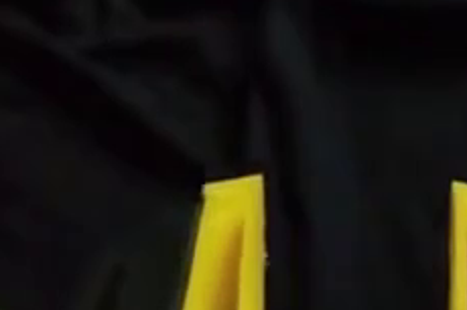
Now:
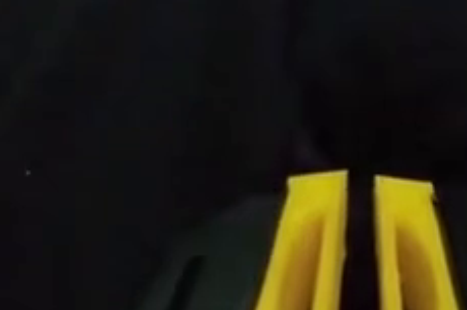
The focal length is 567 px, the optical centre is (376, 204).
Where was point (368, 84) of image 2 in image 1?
out of view
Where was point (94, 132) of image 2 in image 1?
out of view
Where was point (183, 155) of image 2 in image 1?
out of view
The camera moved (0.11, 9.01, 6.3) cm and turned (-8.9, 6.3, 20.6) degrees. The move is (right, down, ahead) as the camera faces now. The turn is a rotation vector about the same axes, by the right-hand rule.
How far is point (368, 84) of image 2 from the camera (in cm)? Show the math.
In image 1: out of view, so can't triangulate
Estimated depth ≈ 16.6 cm
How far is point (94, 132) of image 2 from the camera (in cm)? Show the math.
In image 1: out of view, so can't triangulate
Estimated depth ≈ 16.0 cm
